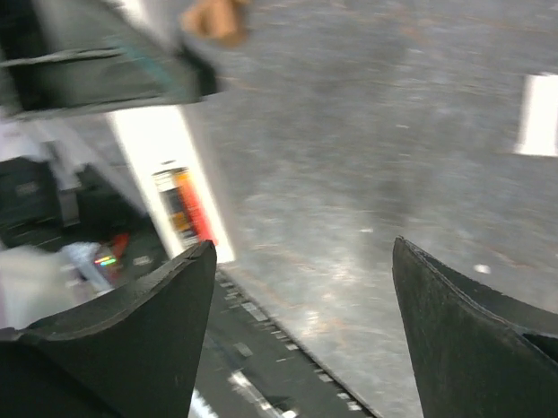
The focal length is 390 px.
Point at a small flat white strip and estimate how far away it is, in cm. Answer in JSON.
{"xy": [544, 112], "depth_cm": 29.3}
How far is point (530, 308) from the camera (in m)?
0.082
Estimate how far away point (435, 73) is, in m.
0.334
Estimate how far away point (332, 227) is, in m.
0.360
